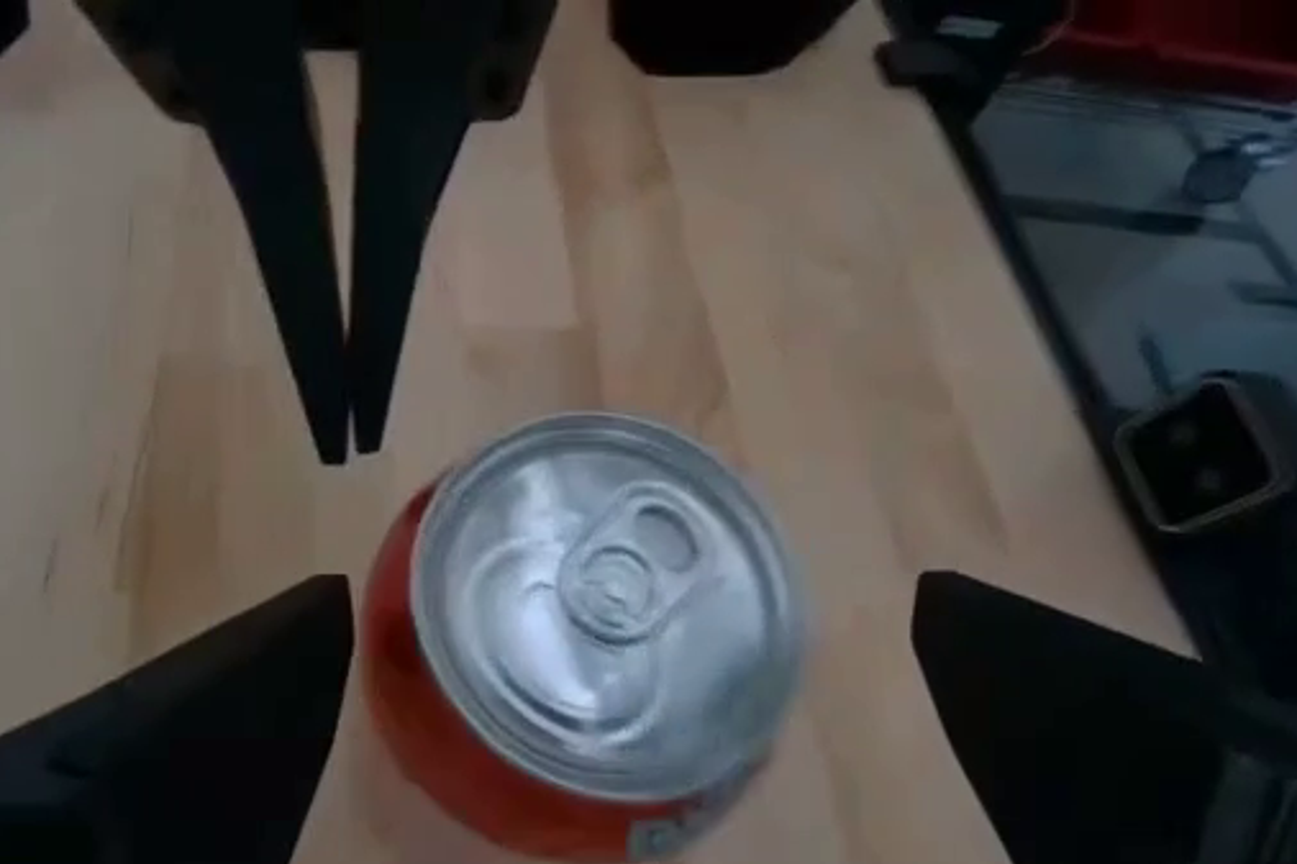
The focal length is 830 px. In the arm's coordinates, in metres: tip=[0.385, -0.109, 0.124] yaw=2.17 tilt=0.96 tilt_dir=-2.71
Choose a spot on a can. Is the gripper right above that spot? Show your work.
Can: at (595, 616)
Going straight down, the gripper lands at: (615, 628)
Error right in the image ≈ -0.003 m
Error up in the image ≈ 0.001 m
Image right, in the arm's axes = (cos(yaw), sin(yaw)) = (cos(2.17), sin(2.17)) = (-0.564, 0.826)
Image up, in the arm's axes = (-sin(yaw), cos(yaw)) = (-0.826, -0.564)
Move = error right × image right + error up × image up = -0.003 × (-0.564, 0.826) + 0.001 × (-0.826, -0.564) = (0.001, -0.003) m
Target = tip + move = (0.385, -0.109) + (0.001, -0.003) = (0.386, -0.112) m
Length of the move = √(0.001² + (-0.003)²) = 0.003 m
Lined up (within 0.02 m)? 0.003 < 0.02, so yes
